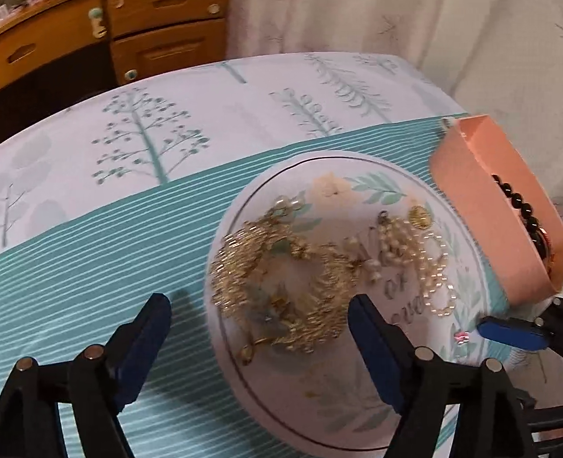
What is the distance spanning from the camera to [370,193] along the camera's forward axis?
7.07 inches

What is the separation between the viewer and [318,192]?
0.559ft

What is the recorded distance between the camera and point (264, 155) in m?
0.178

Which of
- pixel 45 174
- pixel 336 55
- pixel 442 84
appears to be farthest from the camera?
pixel 442 84

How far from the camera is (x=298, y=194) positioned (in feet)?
0.548

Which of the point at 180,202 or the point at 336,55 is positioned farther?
the point at 336,55

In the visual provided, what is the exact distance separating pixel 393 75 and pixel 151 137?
317 millimetres

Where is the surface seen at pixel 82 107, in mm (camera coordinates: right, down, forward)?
(-176, -110, 174)

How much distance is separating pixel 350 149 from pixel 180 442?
0.711 feet

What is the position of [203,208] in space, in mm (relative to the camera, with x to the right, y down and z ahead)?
(-44, -12, 149)

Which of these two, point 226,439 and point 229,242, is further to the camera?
point 229,242

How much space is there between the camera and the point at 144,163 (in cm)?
15.6

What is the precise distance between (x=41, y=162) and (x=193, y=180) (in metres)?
0.132

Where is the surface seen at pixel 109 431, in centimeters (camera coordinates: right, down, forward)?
(-3.7, 4.6, 3.8)

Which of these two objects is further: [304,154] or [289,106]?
[289,106]

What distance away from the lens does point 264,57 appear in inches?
9.99

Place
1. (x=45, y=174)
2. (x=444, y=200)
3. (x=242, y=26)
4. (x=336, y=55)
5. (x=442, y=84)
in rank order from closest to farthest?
(x=45, y=174) < (x=444, y=200) < (x=336, y=55) < (x=442, y=84) < (x=242, y=26)

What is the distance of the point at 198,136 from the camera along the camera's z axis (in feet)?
0.576

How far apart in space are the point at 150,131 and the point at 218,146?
0.055m

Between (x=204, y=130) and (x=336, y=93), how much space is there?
140 mm

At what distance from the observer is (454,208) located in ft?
0.636

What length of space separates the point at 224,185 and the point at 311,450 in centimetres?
15.6

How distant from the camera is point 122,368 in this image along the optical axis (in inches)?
2.34
